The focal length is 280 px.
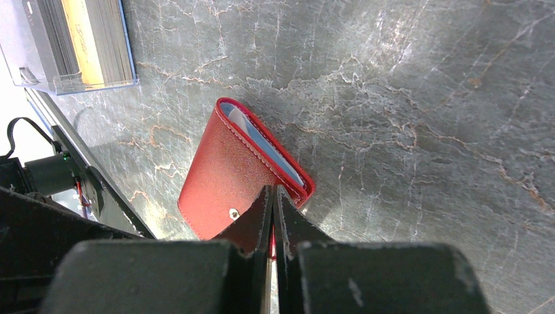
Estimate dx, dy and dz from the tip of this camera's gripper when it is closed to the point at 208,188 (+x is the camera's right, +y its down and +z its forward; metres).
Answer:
(-0.044, 0.003, 0.039)

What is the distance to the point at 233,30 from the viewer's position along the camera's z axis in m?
0.16

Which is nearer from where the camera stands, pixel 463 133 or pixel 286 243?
pixel 286 243

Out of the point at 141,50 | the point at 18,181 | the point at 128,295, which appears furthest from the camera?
the point at 18,181

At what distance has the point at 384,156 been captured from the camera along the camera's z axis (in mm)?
121

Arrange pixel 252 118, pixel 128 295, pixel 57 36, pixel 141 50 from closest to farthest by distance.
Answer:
pixel 128 295 → pixel 252 118 → pixel 141 50 → pixel 57 36

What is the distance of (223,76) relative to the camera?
176mm

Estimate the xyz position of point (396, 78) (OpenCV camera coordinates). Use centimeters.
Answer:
(4.7, -3.1, 10.9)

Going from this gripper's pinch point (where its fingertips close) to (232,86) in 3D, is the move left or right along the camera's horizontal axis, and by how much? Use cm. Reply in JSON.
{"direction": "left", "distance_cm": 2.5}

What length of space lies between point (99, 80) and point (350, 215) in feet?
0.75

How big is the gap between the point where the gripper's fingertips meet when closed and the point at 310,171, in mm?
22

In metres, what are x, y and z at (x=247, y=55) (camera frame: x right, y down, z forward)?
(-0.016, -0.057, 0.158)

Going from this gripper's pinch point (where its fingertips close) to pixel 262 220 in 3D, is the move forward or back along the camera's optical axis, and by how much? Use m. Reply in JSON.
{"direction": "back", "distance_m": 0.054}

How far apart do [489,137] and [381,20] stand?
0.187ft

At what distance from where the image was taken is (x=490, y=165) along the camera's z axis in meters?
0.10

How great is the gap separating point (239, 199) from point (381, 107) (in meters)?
0.10

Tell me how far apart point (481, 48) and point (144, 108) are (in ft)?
0.83

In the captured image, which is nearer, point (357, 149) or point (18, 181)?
point (357, 149)

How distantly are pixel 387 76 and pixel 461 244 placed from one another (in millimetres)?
72

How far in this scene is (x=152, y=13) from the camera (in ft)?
0.69

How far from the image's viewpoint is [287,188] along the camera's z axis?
0.479 feet

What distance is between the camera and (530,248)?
9.6 centimetres

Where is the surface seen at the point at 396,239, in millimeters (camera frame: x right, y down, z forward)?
(55, 37, 129)

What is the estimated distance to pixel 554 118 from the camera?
0.08 meters

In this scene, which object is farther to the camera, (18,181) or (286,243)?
(18,181)

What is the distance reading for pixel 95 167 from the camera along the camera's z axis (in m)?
0.44

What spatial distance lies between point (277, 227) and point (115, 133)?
1.031 ft
